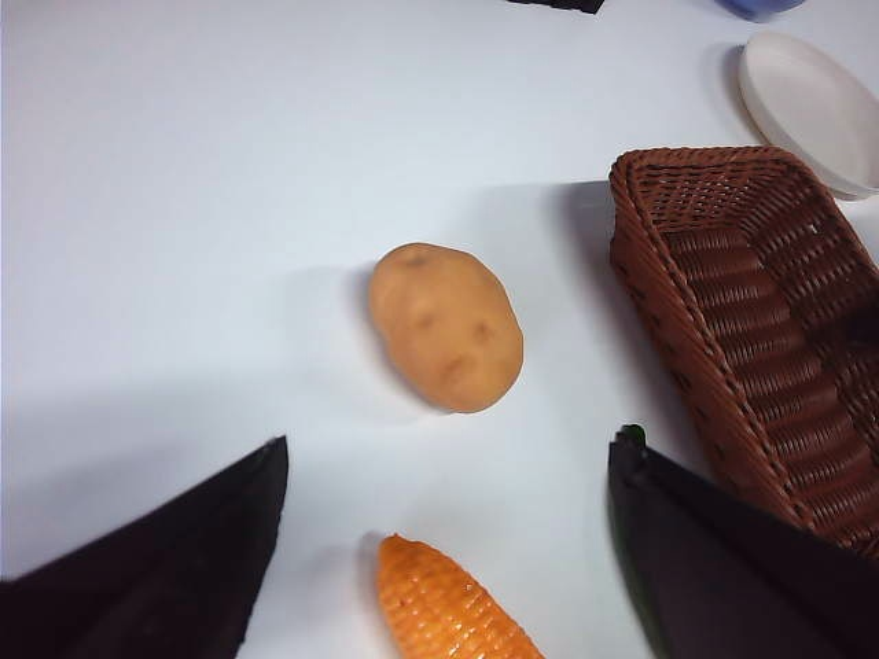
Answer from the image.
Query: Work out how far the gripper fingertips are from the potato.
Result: Approx. 0.160m
